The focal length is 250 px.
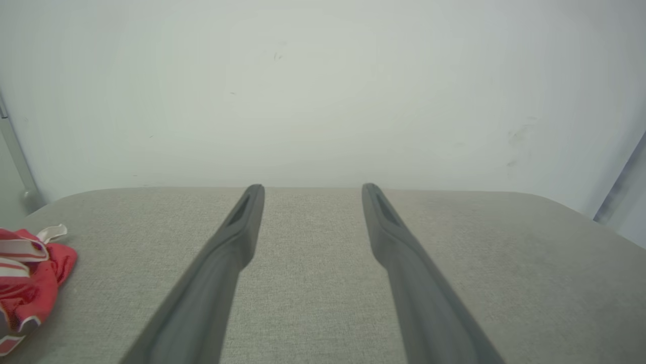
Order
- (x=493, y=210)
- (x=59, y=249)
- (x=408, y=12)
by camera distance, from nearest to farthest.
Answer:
(x=59, y=249), (x=493, y=210), (x=408, y=12)

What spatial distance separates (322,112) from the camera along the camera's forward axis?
0.64 metres

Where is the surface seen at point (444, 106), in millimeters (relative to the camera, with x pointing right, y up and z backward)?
(342, 186, -677)

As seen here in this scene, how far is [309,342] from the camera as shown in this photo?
22.1 cm

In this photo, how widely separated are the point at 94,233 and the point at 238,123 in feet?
1.25

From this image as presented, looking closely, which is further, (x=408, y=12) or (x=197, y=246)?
(x=408, y=12)

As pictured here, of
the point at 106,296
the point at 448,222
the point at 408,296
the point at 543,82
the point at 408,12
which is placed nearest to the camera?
the point at 408,296

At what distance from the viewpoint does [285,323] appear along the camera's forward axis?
234mm

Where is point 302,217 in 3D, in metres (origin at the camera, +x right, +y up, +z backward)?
(-0.031, -0.070, -0.401)

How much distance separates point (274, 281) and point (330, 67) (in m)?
0.51

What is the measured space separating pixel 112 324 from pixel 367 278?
25.8 centimetres

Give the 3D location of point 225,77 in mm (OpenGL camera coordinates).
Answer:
(-225, 229, -578)

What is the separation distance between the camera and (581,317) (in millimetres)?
264

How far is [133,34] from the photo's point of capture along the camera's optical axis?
51.9cm

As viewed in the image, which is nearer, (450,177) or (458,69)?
(458,69)

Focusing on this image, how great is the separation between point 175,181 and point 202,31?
386 millimetres

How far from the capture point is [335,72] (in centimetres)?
60.5

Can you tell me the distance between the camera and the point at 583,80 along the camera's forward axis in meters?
0.70

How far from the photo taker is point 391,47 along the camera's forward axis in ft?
1.96

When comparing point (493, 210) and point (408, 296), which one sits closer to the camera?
point (408, 296)

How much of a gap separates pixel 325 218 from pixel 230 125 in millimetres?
379

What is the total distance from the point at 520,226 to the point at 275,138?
56.1 cm

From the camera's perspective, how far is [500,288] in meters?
0.29
